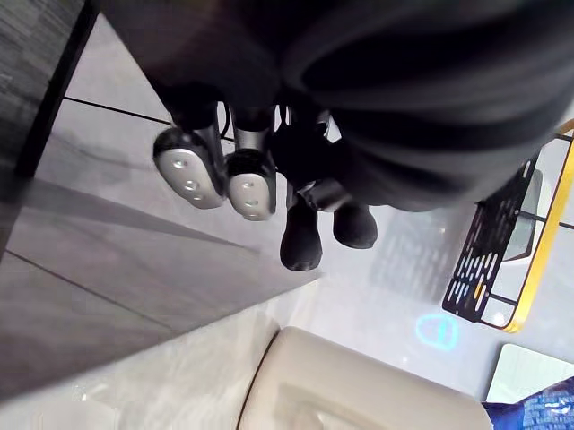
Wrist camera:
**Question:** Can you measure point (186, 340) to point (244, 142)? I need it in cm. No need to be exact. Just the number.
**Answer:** 7

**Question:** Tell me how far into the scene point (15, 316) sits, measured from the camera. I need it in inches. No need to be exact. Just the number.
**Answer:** 3

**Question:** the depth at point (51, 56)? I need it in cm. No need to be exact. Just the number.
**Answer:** 71

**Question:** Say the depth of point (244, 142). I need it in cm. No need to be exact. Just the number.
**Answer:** 10

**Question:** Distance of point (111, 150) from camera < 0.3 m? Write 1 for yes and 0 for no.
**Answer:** 0

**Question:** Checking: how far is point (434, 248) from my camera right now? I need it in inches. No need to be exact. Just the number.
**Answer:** 23

